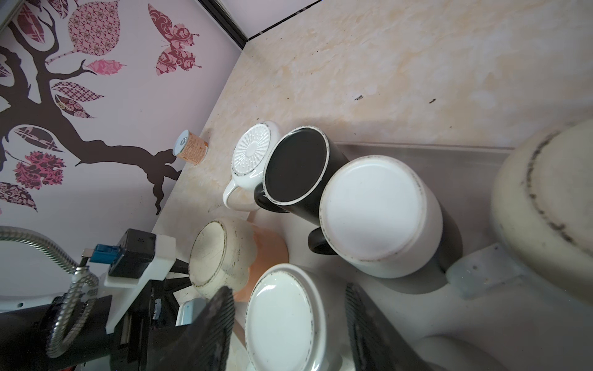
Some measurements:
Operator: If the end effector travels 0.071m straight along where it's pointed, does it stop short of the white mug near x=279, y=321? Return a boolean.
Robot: False
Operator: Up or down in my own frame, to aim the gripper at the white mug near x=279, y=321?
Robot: Down
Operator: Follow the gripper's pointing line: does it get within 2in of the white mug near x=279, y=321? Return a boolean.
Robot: False
